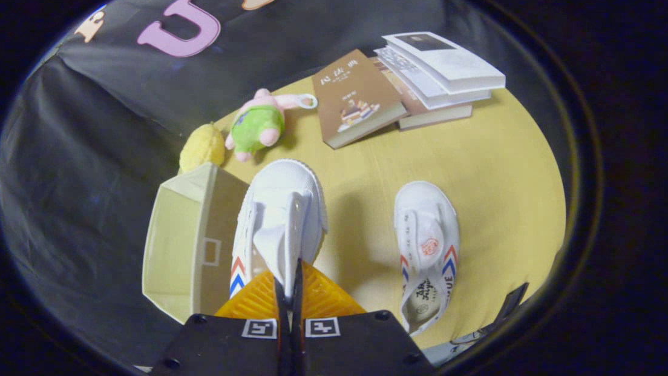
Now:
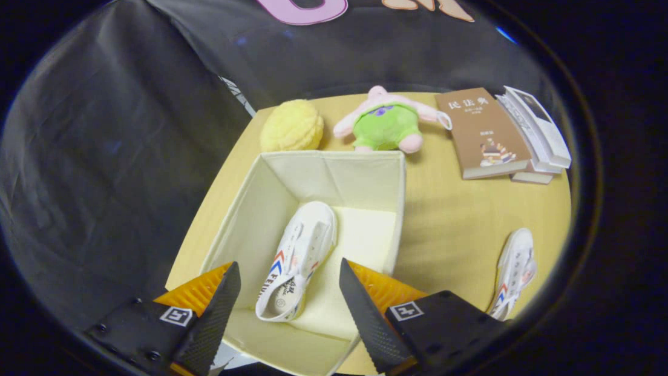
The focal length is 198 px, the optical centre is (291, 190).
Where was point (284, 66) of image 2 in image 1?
[192, 96]
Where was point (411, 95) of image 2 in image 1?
[292, 86]
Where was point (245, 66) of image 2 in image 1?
[164, 105]
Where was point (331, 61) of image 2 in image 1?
[225, 79]
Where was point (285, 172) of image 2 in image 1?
[181, 191]
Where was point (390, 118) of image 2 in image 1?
[247, 123]
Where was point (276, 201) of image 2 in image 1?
[187, 212]
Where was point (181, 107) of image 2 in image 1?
[127, 155]
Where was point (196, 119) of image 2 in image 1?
[142, 161]
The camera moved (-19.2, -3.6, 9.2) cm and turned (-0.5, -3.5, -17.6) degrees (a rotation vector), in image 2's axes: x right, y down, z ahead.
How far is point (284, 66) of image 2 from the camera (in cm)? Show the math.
Same point in image 1: (192, 96)
Lens distortion: too large to triangulate
Estimated depth ≈ 60.0 cm
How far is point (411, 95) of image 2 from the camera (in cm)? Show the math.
Same point in image 1: (292, 86)
Lens distortion: too large to triangulate
Estimated depth ≈ 44.4 cm
